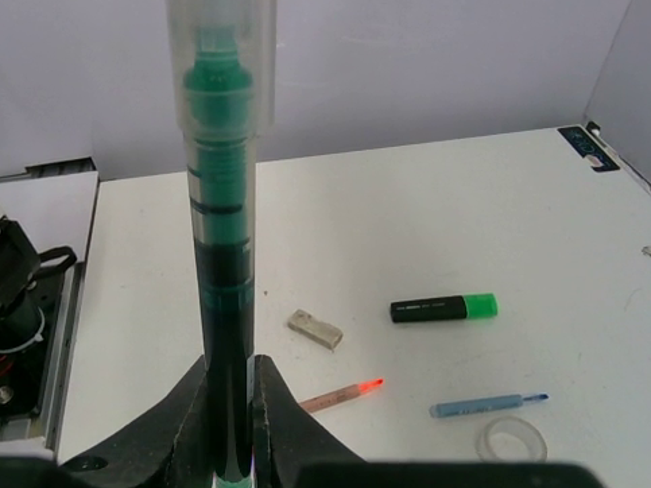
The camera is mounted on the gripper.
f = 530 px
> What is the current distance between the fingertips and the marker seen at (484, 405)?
38.7 cm
